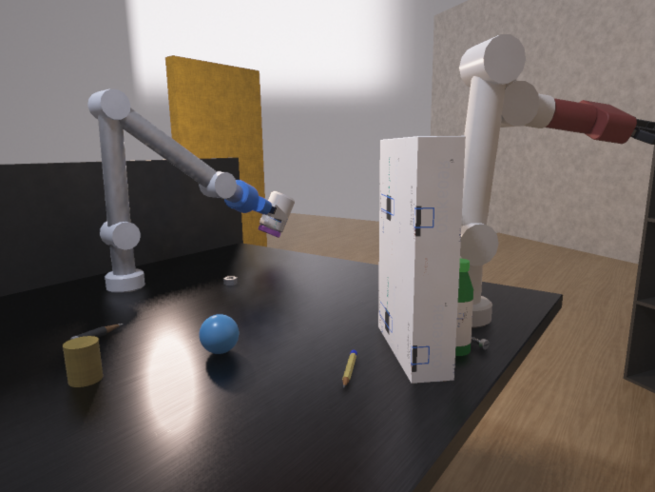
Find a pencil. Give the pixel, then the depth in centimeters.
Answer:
(349, 367), 60.0 centimeters

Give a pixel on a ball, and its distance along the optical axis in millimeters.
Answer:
(219, 334), 641 millimeters

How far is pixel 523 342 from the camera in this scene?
0.69 metres

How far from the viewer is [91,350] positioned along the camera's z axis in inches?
22.90

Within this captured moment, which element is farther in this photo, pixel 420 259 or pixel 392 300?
pixel 392 300

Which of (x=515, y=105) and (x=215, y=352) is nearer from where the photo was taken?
(x=215, y=352)

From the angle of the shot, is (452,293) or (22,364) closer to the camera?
(452,293)

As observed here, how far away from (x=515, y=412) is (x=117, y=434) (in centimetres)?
146.1

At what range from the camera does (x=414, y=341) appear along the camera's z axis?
562mm

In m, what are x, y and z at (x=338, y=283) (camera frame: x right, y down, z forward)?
(0.026, 0.083, 1.012)

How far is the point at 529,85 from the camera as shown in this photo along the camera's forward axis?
0.71 meters

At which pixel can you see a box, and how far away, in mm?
(420, 251), 540 mm

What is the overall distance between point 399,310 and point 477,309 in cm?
19.1

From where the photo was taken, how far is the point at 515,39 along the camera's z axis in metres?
0.67

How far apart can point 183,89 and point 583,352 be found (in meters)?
2.42

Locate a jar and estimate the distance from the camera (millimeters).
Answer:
[276,223], 1254 millimeters

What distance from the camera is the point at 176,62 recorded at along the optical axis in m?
2.49

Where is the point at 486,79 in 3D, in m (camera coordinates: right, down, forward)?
(0.239, -0.249, 0.683)

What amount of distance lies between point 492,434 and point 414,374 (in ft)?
3.56

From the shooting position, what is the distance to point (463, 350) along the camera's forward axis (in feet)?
2.12

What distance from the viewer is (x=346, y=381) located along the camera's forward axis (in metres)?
0.57
